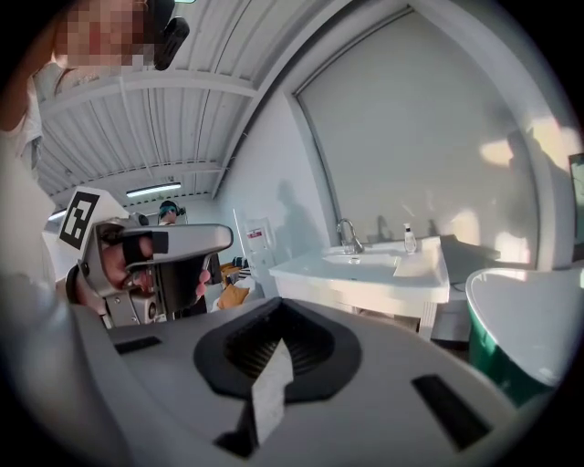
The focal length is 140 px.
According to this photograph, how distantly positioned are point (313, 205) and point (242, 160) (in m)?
1.794

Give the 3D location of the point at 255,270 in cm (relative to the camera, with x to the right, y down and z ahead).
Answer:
(-47.9, 52.9, 183.3)

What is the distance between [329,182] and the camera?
119.6 centimetres

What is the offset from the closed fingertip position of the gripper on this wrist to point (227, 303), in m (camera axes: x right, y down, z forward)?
(-0.795, 0.867, 1.471)

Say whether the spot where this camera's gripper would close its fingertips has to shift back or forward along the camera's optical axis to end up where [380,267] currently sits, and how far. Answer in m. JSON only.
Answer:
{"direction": "forward", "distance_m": 0.586}

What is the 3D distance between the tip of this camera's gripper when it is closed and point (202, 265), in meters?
0.097

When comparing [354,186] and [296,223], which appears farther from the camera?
[296,223]

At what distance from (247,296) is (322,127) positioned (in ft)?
6.562

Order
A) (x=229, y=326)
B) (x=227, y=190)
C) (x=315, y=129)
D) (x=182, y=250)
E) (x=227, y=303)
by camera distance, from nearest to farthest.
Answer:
(x=229, y=326)
(x=182, y=250)
(x=315, y=129)
(x=227, y=303)
(x=227, y=190)

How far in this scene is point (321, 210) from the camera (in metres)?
1.154

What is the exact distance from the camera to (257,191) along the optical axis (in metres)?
1.983

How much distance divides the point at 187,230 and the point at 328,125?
1430mm

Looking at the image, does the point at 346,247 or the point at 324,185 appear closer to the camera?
the point at 346,247

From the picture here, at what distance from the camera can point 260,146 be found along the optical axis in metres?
1.679

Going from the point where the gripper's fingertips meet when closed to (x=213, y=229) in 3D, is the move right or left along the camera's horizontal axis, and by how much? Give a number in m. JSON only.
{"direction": "left", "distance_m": 0.066}

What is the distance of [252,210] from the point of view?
7.427ft

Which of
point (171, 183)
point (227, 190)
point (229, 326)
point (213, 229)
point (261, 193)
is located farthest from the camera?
point (227, 190)

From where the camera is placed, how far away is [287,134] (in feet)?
4.086

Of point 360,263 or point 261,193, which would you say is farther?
point 261,193

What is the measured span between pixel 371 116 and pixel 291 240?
140.3cm

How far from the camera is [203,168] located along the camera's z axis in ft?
8.211

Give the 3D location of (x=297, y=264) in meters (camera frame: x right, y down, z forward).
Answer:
(0.053, 0.239, 0.986)

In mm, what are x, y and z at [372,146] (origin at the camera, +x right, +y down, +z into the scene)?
(613, -635, 830)

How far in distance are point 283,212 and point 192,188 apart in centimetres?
360.7

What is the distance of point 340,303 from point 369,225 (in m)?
0.679

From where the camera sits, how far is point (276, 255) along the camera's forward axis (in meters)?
1.939

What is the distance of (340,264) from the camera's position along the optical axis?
891 mm
